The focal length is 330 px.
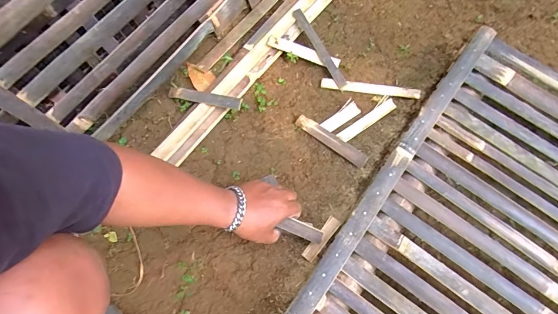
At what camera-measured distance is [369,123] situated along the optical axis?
0.648m

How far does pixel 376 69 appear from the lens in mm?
693

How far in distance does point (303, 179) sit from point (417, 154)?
20.5 centimetres

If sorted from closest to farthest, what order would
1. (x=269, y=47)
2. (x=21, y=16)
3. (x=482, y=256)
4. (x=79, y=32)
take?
1. (x=21, y=16)
2. (x=79, y=32)
3. (x=482, y=256)
4. (x=269, y=47)

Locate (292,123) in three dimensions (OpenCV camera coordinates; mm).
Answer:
(26, -66, 654)

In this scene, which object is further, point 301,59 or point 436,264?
point 301,59

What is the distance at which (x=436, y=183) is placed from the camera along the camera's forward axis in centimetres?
54.8

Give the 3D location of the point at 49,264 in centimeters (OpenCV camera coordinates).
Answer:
(-16.7, 7.8, 23.7)

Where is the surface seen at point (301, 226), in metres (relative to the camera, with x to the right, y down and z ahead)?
(0.036, 0.114, 0.539)

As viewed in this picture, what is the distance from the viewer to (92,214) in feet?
0.989

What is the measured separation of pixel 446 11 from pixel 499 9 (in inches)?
4.81

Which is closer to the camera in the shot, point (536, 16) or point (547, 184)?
point (547, 184)

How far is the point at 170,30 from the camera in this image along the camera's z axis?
61.9cm

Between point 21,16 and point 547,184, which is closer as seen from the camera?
point 21,16

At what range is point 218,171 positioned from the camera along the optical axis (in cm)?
62.8

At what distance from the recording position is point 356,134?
25.16 inches

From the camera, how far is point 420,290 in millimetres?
500

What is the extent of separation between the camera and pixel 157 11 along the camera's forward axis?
0.572 metres

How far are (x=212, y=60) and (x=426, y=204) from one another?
1.662ft

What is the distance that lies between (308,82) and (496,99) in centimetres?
35.3

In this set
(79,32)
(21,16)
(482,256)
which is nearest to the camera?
(21,16)

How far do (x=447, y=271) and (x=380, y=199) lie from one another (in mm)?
145

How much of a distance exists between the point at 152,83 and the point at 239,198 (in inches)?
12.65
